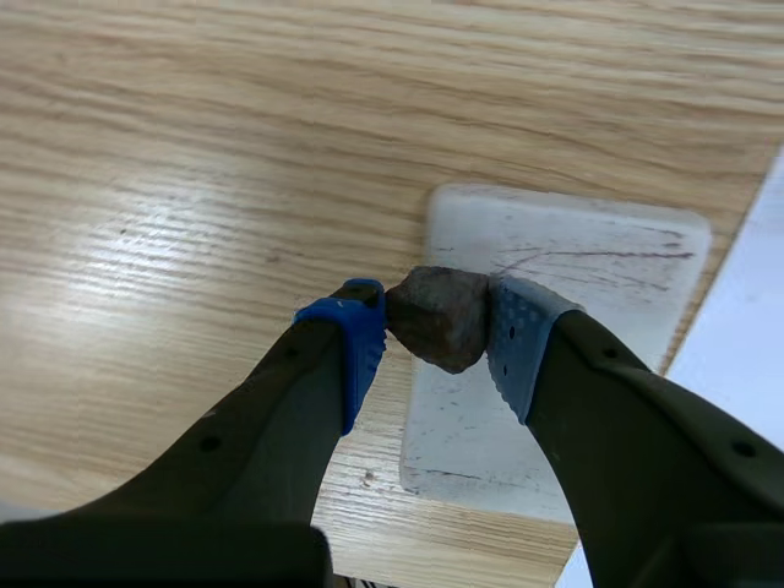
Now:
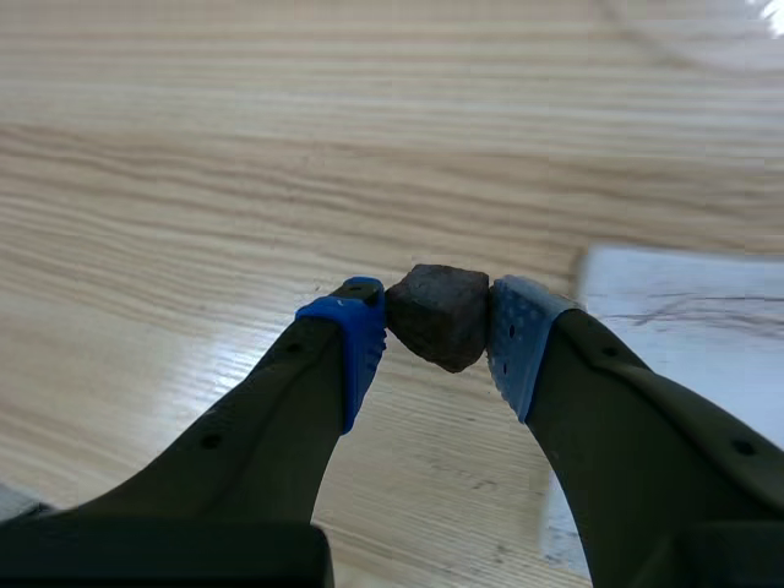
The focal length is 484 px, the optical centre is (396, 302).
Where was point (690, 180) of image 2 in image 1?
[540, 103]
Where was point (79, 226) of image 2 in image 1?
out of view
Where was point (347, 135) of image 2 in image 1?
[104, 22]
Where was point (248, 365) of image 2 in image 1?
[57, 319]
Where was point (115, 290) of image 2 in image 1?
out of view
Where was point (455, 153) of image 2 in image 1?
[257, 56]
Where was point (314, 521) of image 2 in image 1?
hidden
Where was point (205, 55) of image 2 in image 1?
out of view
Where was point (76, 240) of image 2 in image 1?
out of view
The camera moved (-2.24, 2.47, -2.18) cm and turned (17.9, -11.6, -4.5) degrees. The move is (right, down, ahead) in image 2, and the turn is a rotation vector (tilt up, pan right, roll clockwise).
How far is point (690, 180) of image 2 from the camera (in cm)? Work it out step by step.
Match in image 1: (540, 103)
Lens distortion: small
Without the rotation = (540, 103) rotated by (-17.9, 11.6, 4.5) degrees = (650, 271)
Shift in y = 271 - 180 = 91 px
Pixels from centre = 271 - 302 = -31 px
Depth = (focal length * move down - pixels from centre * move ahead) / shift = (484 * 2.47 - (-31) * (-2.18)) / 91 = (1195.48 - 67.58) / 91 = 1127.9 / 91 = 12.4 cm
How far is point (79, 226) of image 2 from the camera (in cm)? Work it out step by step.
Match in image 1: out of view, so can't triangulate
Depth ≈ 21.4 cm
